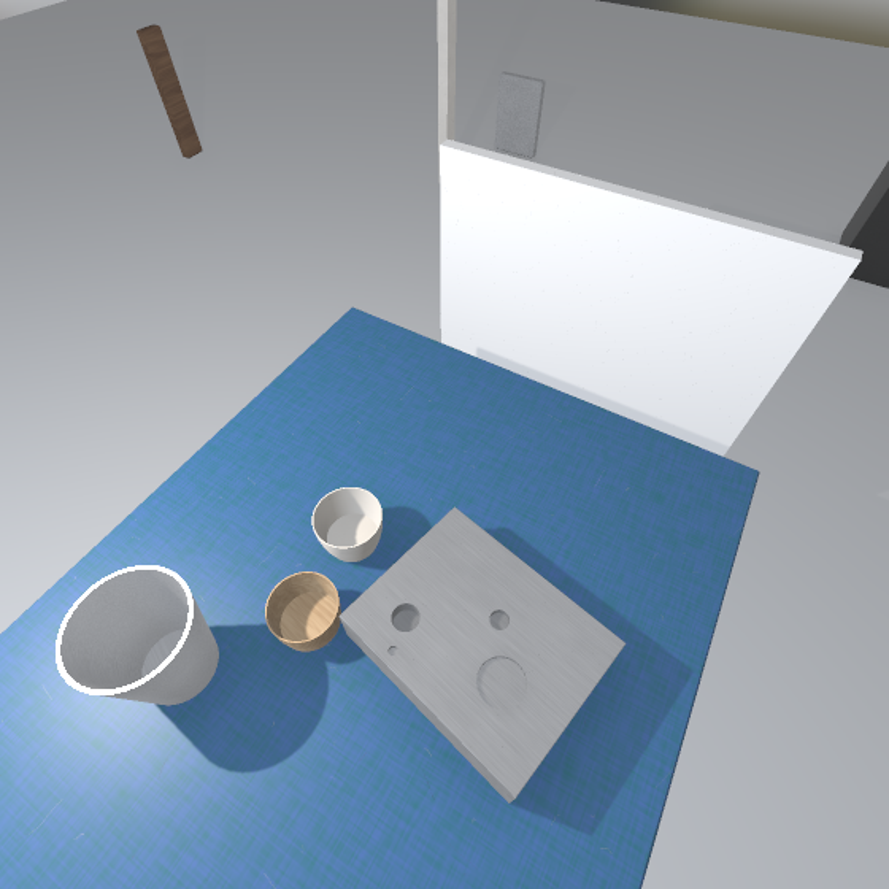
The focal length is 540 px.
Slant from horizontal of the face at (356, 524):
0°
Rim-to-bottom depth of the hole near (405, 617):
14 millimetres
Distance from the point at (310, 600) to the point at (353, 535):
67 millimetres
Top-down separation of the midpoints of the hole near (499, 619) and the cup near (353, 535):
153 millimetres
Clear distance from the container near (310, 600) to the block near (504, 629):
5 millimetres
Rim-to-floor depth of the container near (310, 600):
32 millimetres
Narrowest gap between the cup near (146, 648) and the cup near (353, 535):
101 millimetres
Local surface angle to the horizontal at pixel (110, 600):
82°
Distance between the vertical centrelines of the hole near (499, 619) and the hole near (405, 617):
71 millimetres
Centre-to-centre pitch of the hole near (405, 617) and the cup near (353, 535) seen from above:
103 millimetres
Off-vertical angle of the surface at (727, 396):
0°
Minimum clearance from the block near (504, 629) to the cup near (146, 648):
95 millimetres
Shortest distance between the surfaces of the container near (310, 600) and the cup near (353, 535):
22 millimetres
